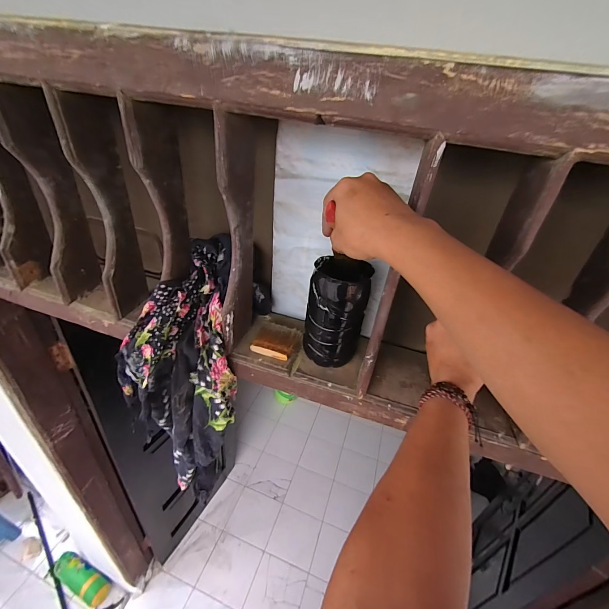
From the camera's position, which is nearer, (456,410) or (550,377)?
(550,377)

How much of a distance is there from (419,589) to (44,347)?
3.396 feet

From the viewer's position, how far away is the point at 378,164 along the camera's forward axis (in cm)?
40.6

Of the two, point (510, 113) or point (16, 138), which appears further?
point (16, 138)

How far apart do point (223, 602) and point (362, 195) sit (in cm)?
234.9

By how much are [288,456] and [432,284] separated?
2.479 meters

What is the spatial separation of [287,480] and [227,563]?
23.37 inches

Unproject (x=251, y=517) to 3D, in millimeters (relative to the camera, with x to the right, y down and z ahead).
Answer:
(-358, 1435, 2045)

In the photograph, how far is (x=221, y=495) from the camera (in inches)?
83.18

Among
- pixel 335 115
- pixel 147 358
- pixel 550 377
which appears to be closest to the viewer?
pixel 550 377

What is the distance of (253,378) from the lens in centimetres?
47.4

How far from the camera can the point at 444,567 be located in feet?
0.655

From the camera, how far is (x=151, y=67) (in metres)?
0.306

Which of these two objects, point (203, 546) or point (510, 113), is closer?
point (510, 113)

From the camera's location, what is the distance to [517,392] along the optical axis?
0.184m

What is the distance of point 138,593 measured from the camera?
1702 millimetres

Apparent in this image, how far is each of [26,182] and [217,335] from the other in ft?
1.475

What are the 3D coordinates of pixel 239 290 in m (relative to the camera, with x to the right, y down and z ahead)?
(-0.095, -0.020, 0.440)

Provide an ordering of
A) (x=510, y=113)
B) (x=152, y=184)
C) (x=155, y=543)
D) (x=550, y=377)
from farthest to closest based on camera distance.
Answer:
(x=155, y=543) > (x=152, y=184) > (x=510, y=113) > (x=550, y=377)

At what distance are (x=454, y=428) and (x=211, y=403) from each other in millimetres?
350

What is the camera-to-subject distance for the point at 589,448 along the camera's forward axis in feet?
0.521

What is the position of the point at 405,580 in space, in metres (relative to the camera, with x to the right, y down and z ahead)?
(0.063, 0.174, 0.191)

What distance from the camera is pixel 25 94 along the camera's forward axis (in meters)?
0.415
